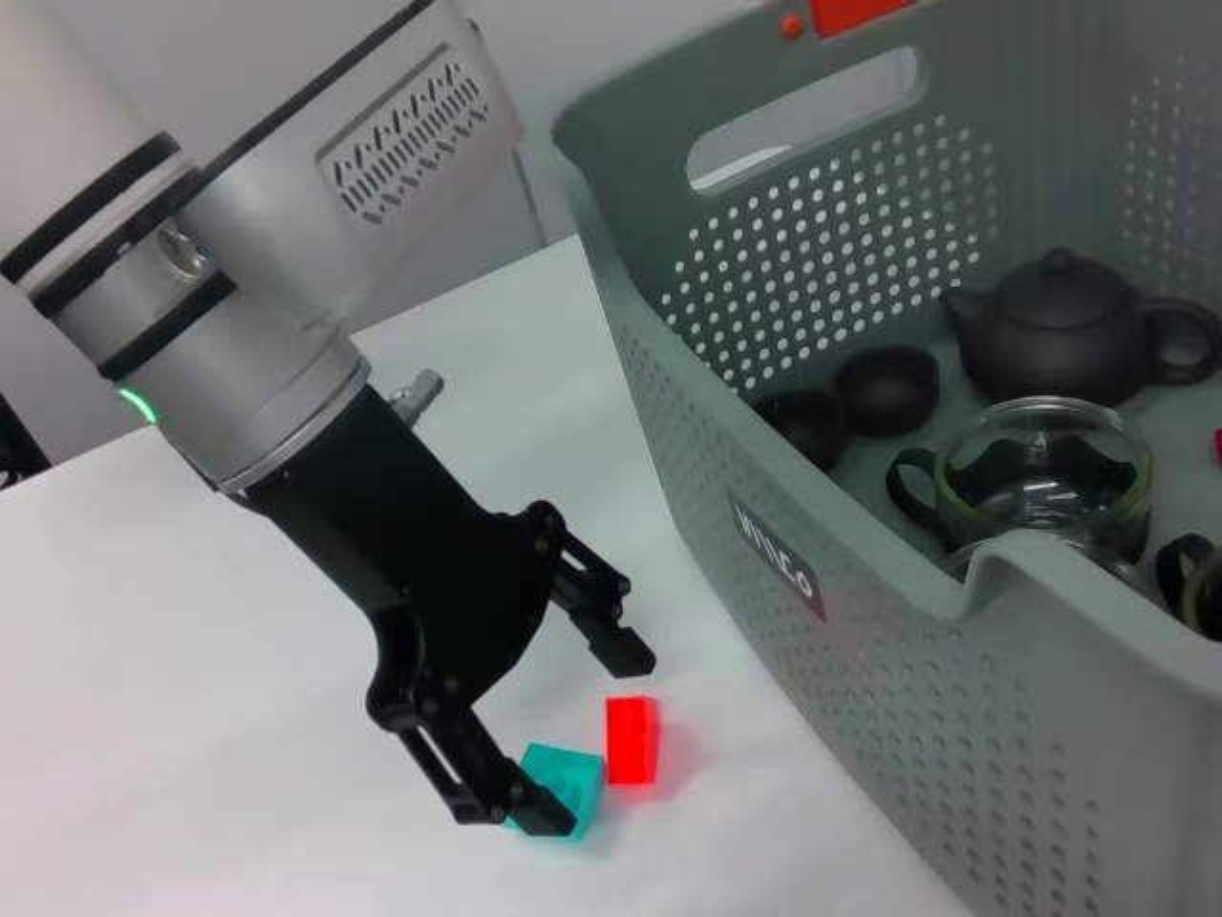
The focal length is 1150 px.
If you tore the picture into two strips with a vertical tear separating the teal block at pixel column 575, row 774 from the dark teapot, which strip would the teal block at pixel column 575, row 774 be on, the left or right strip?
a. right
b. left
b. left

In a selfie-style mirrored version of this photo, is the dark teapot on the left side?
a. yes
b. no
a. yes

